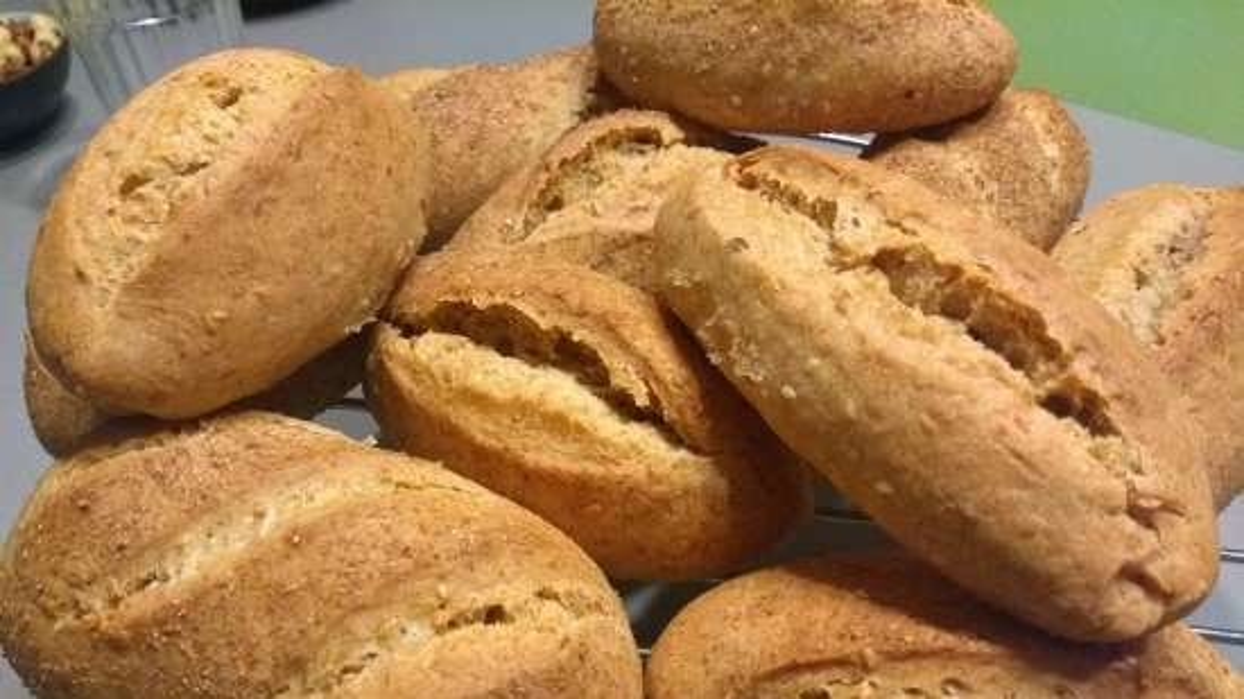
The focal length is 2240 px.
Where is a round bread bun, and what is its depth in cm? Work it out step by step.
Position in the image: (227, 231)
Endpoints: (46, 363), (399, 105)
Apparent size = √((399 − 46)² + (363 − 105)²) = 437 px
Real size ≈ 9.4 cm
Depth = focal length × real size ÷ apparent size = 2240 × 9.4 ÷ 437 = 48.2 cm
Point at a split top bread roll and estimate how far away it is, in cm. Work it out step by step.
Position in the image: (948, 387)
Endpoints: (690, 179), (1202, 596)
Apparent size = √((1202 − 690)² + (596 − 179)²) = 660 px
Real size ≈ 13.3 cm
Depth = focal length × real size ÷ apparent size = 2240 × 13.3 ÷ 660 = 45.1 cm
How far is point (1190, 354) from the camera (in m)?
0.505
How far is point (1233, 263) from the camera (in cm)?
52.5
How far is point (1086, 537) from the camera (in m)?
0.437
